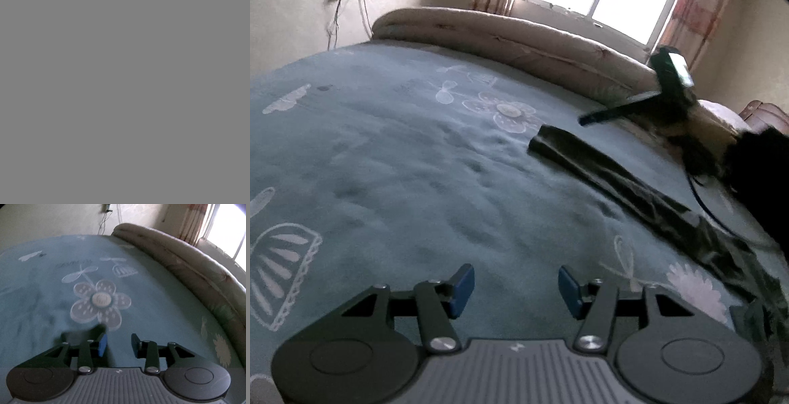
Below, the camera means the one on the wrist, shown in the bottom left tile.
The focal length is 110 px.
distance from pixel (115, 297) to the printed flower at (100, 304) is roughly 4.8cm
Pixel (86, 272) lies at a distance from pixel (92, 254) of about 16.3cm.
The image puts pixel (131, 329) at a depth of 25.8cm.
From pixel (85, 325) to pixel (30, 299) it is 17.4cm.
Depth-wise, of pixel (85, 325) and the printed flower at (100, 304), the nearer is pixel (85, 325).
The estimated depth of pixel (86, 272) from the camera is 36.3cm.
Pixel (30, 299) has a depth from the camera of 23.7cm.
The distance from the camera to pixel (115, 297) comes out to 31.3cm.
